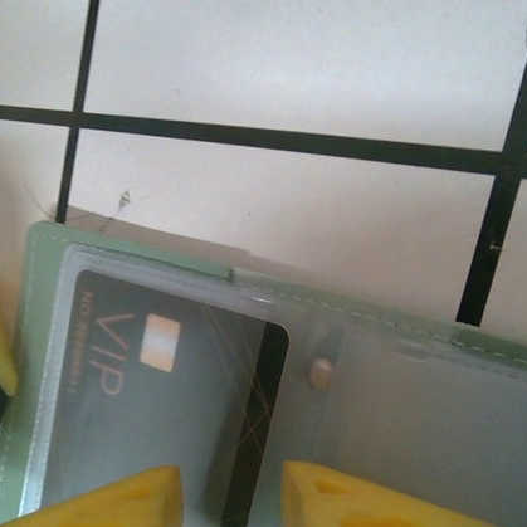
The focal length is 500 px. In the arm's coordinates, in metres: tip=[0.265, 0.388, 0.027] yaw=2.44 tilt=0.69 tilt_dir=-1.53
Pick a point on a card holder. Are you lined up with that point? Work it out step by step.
Card holder: pixel (447, 415)
Spot straight below the gripper: (257, 473)
Offset right in the image ≈ 0.036 m
Offset up in the image ≈ 0.015 m
Image right, in the arm's axes = (cos(yaw), sin(yaw)) = (cos(2.44), sin(2.44)) = (-0.764, 0.645)
Image up, in the arm's axes = (-sin(yaw), cos(yaw)) = (-0.645, -0.764)
Move = offset right × image right + offset up × image up = 0.036 × (-0.764, 0.645) + 0.015 × (-0.645, -0.764) = (-0.037, 0.012) m
Goal = tip + move = (0.265, 0.388) + (-0.037, 0.012) = (0.228, 0.400) m
Length of the move = √((-0.037)² + 0.012²) = 0.039 m
Lined up (within 0.02 m)? 0.039 ≥ 0.02, so no
